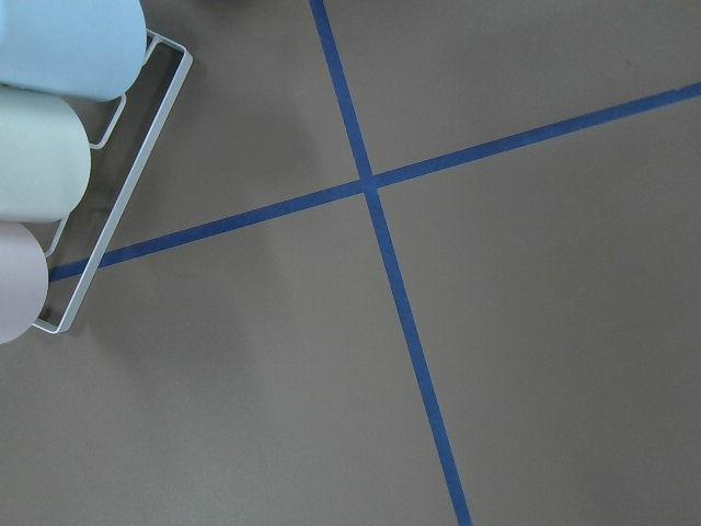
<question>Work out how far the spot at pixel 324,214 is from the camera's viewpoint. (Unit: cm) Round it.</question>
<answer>38 centimeters</answer>
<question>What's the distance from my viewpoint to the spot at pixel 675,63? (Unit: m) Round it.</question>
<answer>0.38 meters</answer>
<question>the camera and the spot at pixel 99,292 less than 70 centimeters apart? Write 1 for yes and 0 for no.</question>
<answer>1</answer>
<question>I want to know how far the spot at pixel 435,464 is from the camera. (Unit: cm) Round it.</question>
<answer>38 centimeters</answer>
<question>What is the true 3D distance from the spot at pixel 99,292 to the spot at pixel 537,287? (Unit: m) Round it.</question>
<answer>0.33 meters</answer>
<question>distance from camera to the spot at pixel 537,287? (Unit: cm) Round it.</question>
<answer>38 centimeters</answer>
